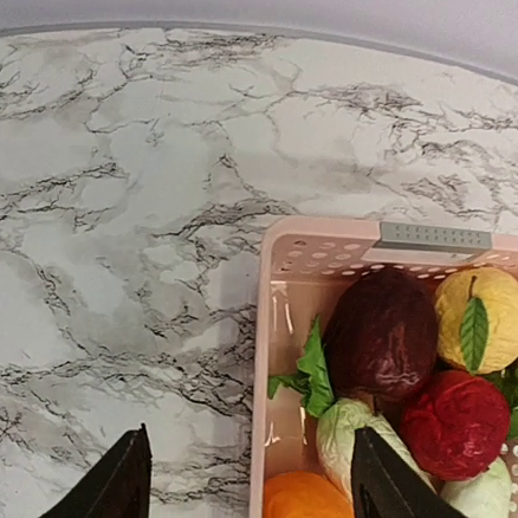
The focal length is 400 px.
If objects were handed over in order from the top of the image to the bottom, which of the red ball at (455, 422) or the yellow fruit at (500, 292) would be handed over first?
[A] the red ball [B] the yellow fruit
B

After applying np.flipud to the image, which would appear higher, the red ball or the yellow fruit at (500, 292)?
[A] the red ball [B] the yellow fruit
A

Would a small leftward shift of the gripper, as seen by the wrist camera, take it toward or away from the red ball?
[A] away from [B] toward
A

